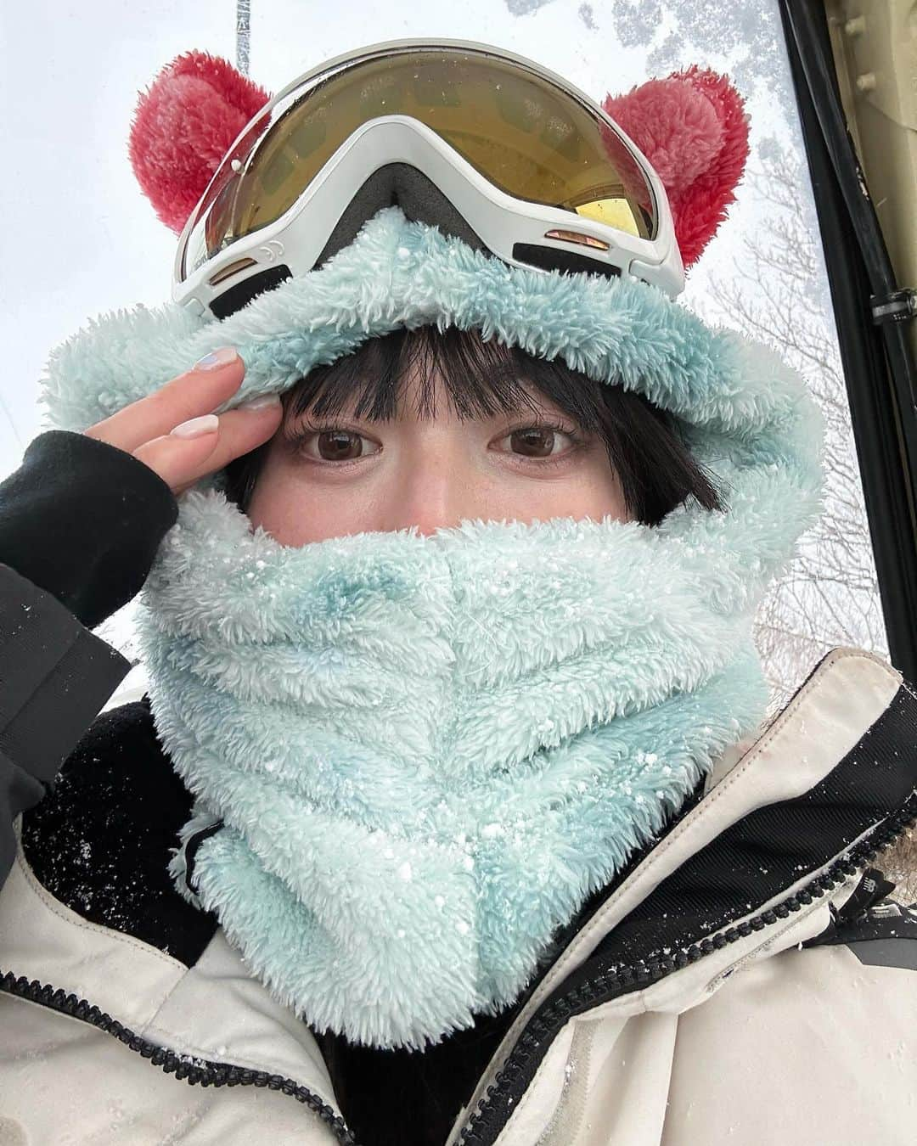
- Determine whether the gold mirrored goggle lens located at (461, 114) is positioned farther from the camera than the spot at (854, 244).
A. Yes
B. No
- B
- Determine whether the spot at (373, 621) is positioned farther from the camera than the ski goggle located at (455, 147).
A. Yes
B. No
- B
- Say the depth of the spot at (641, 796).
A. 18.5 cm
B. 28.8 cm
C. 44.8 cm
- B
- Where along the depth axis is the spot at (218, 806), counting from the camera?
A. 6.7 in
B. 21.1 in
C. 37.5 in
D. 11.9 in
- D
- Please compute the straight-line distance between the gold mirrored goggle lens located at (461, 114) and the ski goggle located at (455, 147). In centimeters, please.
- 1.9 cm.
